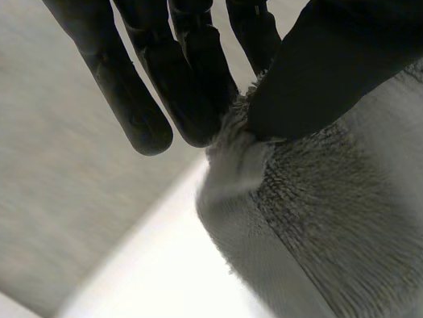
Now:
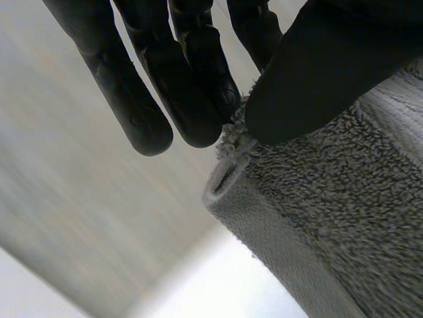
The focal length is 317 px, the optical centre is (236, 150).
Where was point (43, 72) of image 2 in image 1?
out of view
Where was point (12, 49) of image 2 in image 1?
out of view
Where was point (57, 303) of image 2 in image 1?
out of view
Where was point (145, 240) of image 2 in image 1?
[43, 212]
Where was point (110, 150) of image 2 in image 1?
out of view
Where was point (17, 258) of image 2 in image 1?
out of view
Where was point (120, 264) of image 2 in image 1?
[18, 237]
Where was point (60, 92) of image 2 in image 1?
out of view
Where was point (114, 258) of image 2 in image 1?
[12, 232]
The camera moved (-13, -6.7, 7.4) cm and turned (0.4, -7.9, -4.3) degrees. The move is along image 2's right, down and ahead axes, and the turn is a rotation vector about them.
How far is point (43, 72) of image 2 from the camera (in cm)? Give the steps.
Match in image 1: out of view, so can't triangulate
Depth by eye ≈ 51.9 cm
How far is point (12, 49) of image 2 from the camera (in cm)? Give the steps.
Match in image 1: out of view, so can't triangulate
Depth by eye ≈ 50.4 cm
